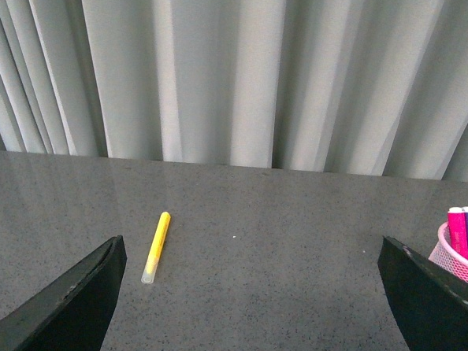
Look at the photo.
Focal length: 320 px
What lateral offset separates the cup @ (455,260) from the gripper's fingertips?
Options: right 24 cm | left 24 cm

right 24 cm

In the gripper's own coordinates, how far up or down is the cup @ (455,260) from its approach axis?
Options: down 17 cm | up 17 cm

down 17 cm

